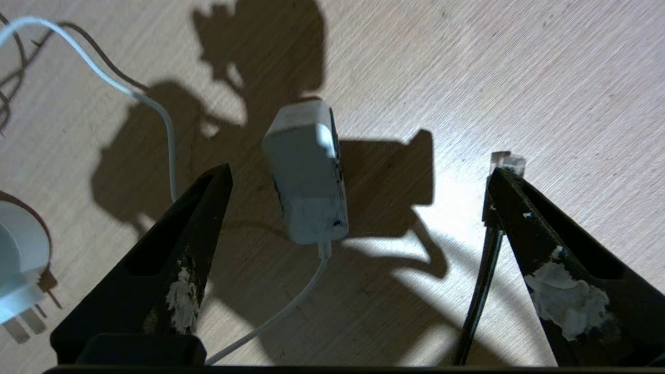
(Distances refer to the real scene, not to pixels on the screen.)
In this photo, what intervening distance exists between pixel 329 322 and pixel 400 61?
0.533ft

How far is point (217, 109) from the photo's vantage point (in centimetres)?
19.4

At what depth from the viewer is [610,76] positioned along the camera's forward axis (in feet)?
0.61

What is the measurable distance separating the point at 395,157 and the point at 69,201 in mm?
201

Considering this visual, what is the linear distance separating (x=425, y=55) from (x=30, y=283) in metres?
0.28

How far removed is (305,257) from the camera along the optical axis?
0.676 feet

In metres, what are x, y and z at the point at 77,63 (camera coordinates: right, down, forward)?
(-0.151, -0.076, 0.197)

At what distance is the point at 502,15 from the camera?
0.18 meters

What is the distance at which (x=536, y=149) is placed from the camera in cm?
19.5

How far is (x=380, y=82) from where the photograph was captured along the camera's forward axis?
0.19m

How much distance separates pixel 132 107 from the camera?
197 mm

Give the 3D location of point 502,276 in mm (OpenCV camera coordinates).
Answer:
(103, 51, 206)

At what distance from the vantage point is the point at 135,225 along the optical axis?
0.678 feet

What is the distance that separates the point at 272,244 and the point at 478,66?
157mm
